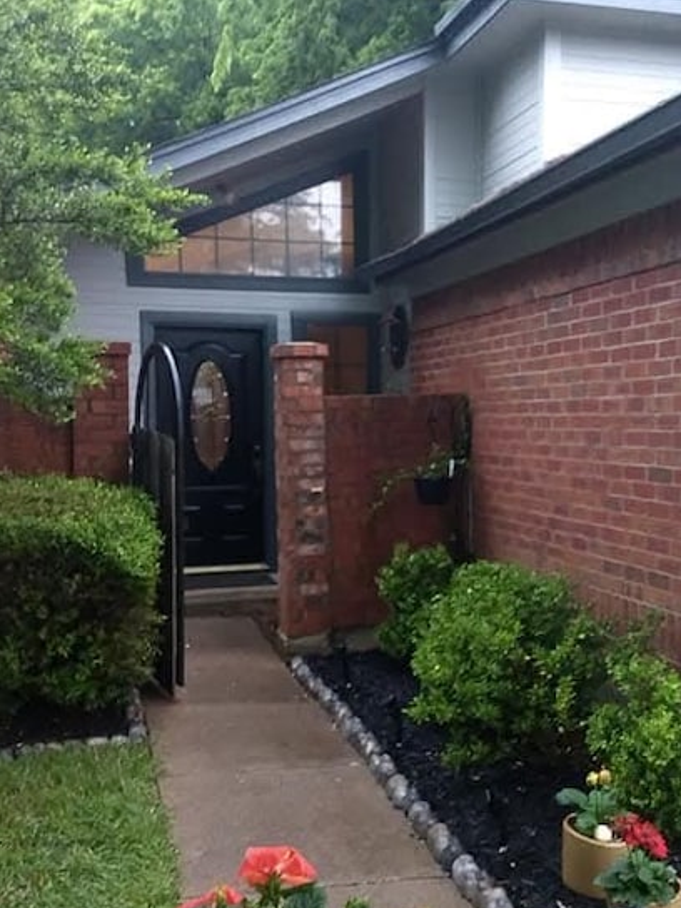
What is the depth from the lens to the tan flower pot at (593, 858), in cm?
372.5
